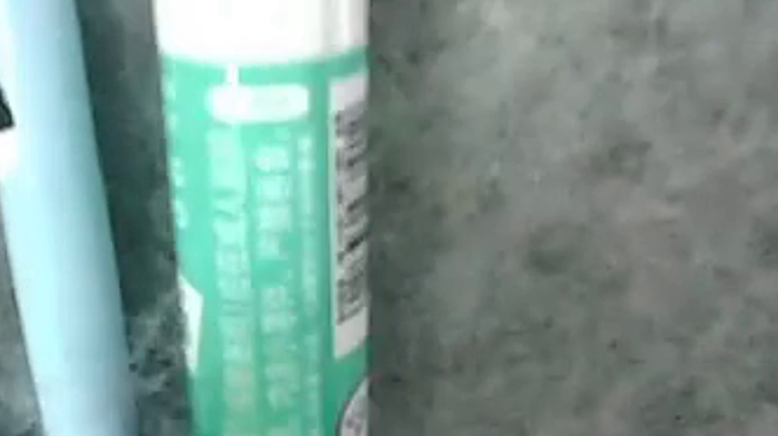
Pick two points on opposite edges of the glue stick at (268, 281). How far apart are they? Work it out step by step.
Actual span ≈ 1.9 cm
Edges: (178, 281), (365, 281)
Span in the image = 365 − 178 = 187 px
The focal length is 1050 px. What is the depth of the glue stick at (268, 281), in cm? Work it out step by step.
Distance from the camera = focal length × actual span ÷ span in the image = 1050 × 1.9 ÷ 187 = 10.7 cm
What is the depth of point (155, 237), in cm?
12.0
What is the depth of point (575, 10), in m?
0.107
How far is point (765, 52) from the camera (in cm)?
10.8
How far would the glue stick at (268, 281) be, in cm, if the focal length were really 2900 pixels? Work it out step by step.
Distance from the camera = focal length × actual span ÷ span in the image = 2900 × 1.9 ÷ 187 = 29.5 cm
